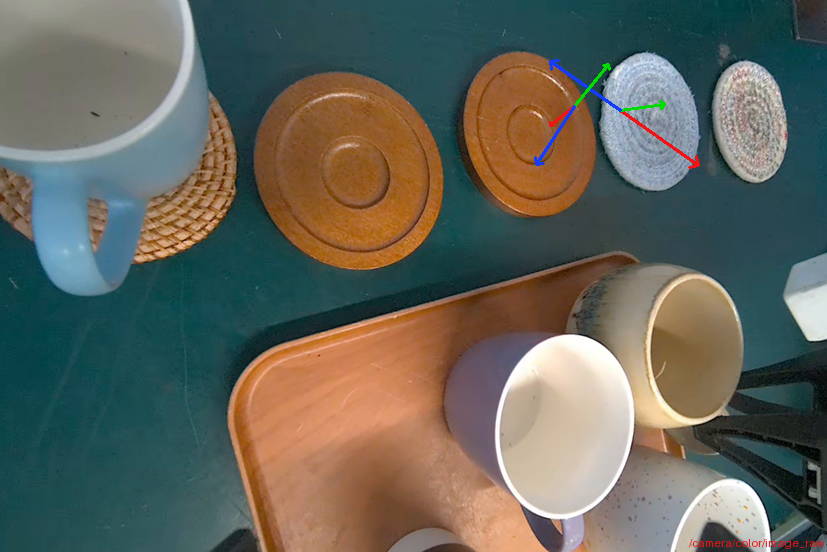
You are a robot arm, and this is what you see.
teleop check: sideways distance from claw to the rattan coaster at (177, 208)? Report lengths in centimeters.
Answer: left: 15.5
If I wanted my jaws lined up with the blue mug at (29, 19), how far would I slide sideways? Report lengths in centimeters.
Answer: left: 16.1
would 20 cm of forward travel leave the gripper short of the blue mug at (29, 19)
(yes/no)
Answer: No.
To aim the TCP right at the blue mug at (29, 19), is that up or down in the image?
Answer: up
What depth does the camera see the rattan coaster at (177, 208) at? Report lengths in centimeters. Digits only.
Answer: 22.4
